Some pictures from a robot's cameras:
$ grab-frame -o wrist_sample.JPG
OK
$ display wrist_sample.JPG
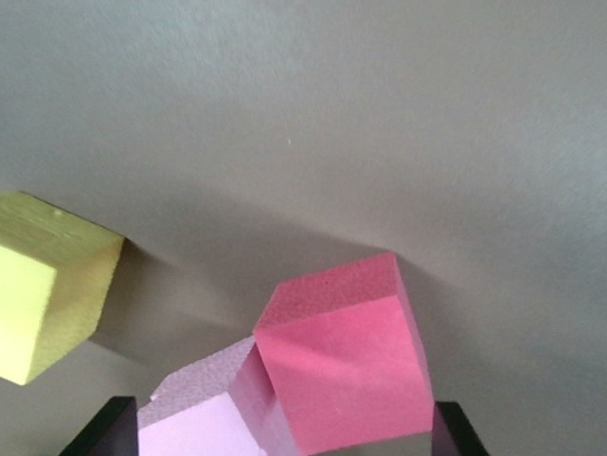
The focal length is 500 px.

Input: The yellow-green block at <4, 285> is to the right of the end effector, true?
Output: No.
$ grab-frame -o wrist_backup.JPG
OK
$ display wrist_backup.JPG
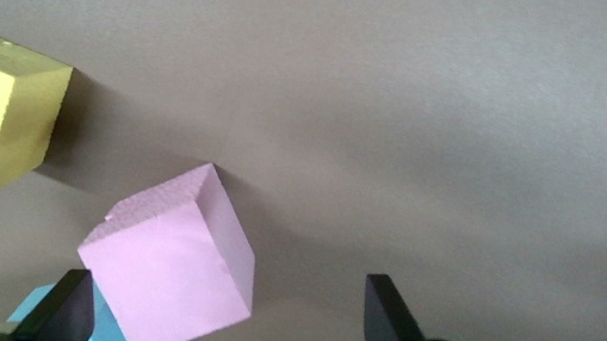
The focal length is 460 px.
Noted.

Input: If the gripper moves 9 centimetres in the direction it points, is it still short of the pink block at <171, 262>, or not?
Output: No.
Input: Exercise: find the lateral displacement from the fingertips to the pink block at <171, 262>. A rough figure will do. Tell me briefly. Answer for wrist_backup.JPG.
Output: Around 3 centimetres left.
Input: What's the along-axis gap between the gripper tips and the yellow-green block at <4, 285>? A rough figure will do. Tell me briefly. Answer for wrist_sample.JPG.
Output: I'd say 5 centimetres.
